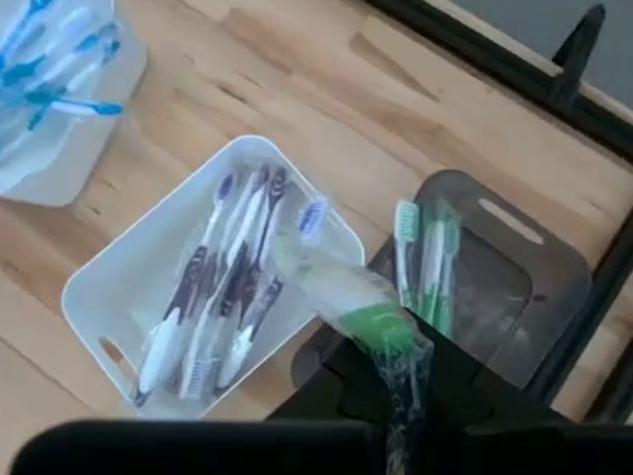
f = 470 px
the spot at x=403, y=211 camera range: 34.5 cm
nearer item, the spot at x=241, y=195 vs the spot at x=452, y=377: the spot at x=452, y=377
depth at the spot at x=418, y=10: 43.5 cm
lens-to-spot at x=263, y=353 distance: 36.2 cm
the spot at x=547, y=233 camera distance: 32.2 cm
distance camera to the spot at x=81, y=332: 34.8 cm
